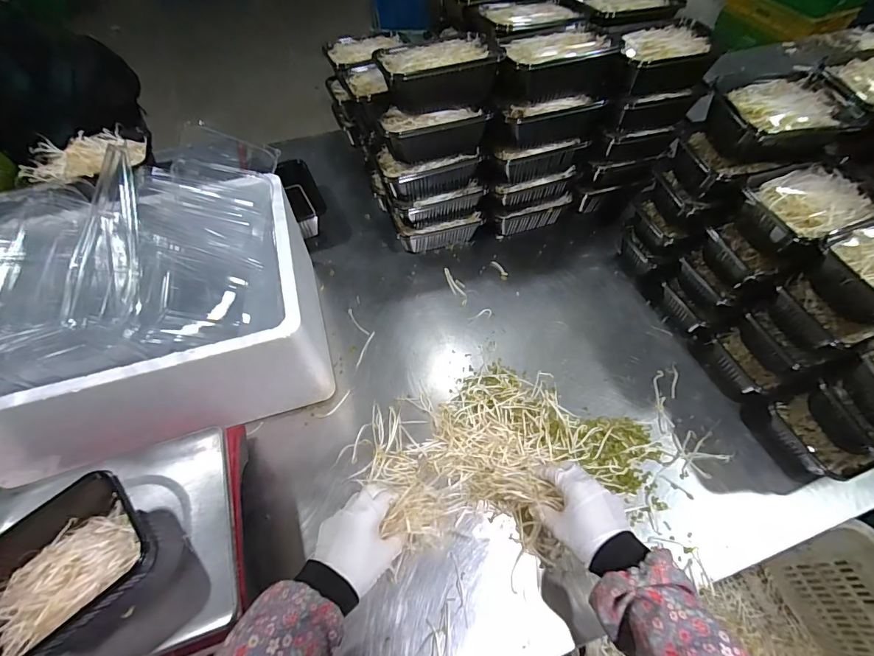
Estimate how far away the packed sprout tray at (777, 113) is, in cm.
57.9
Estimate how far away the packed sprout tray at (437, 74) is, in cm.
63.5
